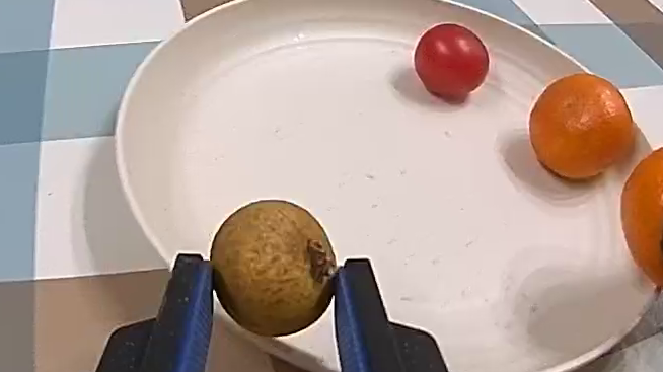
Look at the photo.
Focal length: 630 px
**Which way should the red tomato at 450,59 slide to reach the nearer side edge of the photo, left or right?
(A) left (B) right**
(B)

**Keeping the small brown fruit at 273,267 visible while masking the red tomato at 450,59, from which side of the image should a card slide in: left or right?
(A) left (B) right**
(B)

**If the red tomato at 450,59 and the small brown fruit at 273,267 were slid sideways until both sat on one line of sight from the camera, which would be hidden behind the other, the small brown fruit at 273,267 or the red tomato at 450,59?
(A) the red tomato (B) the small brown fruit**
(A)

